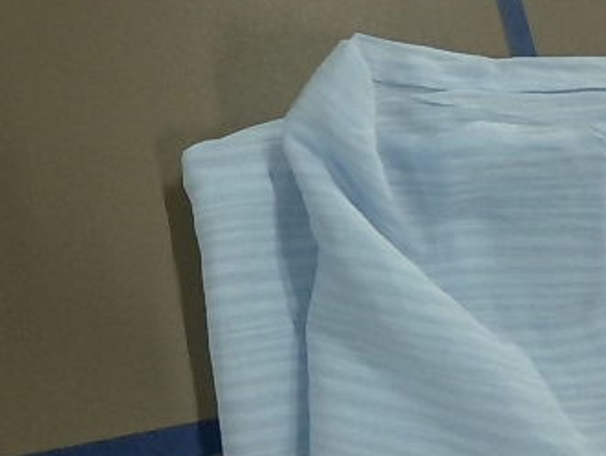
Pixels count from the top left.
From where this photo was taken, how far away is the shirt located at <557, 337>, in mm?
I'd say 273 millimetres.

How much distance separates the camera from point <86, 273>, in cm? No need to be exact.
About 24 centimetres.

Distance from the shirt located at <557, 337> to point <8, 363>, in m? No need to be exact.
Estimated: 0.16 metres.

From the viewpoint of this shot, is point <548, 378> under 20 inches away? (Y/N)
Y.

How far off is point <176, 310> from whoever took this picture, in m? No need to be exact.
It's roughly 0.25 metres from the lens.

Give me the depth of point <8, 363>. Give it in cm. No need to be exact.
23 centimetres or so.

